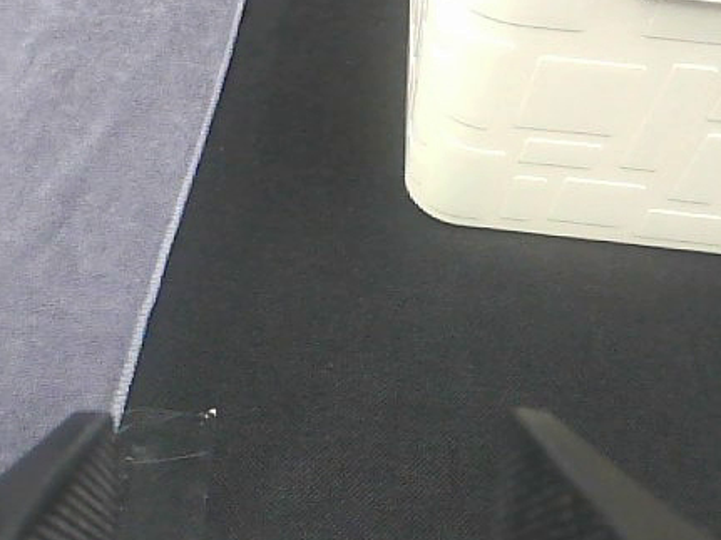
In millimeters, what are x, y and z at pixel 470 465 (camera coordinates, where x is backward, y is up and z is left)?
(-400, -92, -51)

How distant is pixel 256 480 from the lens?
0.382 metres

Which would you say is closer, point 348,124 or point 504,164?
point 504,164

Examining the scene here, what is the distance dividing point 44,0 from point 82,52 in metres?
0.066

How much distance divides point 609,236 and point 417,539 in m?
0.212

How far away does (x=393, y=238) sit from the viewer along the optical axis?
48.3 cm

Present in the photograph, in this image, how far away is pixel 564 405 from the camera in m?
0.426

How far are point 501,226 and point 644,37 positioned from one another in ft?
0.477

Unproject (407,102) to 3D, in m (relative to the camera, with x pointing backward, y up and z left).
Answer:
(-0.543, 0.108, -0.030)

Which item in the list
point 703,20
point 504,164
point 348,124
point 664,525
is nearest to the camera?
point 664,525

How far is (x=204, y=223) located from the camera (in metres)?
0.474

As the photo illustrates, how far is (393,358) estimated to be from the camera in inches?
17.00

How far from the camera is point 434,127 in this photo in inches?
17.03

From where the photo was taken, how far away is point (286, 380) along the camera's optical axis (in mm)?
416

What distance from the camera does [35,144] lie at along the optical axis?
0.496 meters

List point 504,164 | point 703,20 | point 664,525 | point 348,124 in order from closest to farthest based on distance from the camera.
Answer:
point 664,525
point 703,20
point 504,164
point 348,124

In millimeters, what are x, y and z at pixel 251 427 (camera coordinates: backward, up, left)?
(-398, -75, 52)

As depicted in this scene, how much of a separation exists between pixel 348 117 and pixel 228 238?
0.128m

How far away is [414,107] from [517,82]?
7.7cm

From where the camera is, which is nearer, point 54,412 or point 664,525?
point 664,525

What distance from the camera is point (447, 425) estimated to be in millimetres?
411

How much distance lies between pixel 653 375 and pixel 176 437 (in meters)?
0.243
